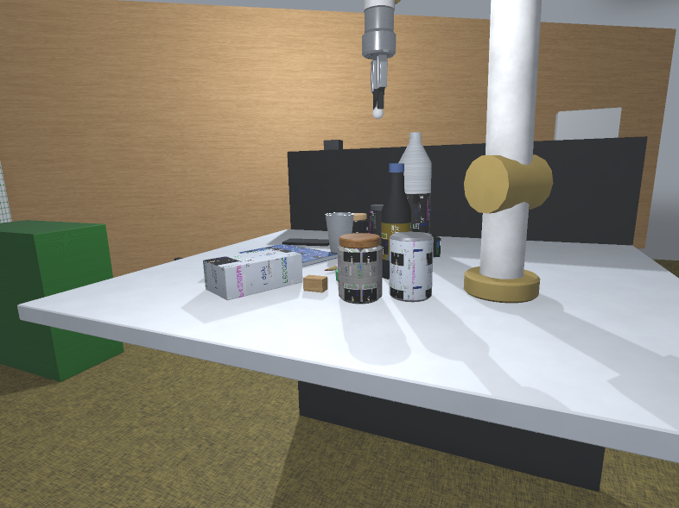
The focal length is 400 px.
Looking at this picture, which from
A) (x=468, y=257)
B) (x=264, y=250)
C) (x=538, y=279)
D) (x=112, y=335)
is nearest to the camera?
(x=112, y=335)

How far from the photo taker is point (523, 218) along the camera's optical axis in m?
0.658

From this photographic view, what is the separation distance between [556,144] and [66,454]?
203.8cm

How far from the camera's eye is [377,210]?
1144 millimetres

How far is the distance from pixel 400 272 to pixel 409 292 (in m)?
0.036

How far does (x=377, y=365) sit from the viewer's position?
463mm

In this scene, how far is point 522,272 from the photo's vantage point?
0.685 meters

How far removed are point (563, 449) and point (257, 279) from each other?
1.234m

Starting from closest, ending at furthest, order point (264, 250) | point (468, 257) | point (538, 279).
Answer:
point (538, 279), point (264, 250), point (468, 257)

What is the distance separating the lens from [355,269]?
655mm

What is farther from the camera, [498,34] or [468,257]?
[468,257]

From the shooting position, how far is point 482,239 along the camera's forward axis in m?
0.700

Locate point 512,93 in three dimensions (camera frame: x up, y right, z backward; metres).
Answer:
(0.248, 0.267, -0.619)

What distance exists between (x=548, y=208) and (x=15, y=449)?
2.141 metres

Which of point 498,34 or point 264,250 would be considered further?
point 264,250

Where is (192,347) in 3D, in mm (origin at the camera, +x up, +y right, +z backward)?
(-129, -203, -550)

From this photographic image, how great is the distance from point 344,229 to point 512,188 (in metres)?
0.504

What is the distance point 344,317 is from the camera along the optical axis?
0.612m

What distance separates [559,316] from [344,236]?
1.158ft

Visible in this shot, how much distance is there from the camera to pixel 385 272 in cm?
81.8

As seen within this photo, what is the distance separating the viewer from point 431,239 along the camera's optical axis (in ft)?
2.180

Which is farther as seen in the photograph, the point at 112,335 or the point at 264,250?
the point at 264,250

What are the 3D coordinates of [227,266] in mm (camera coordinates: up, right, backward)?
(-22, -198, -705)
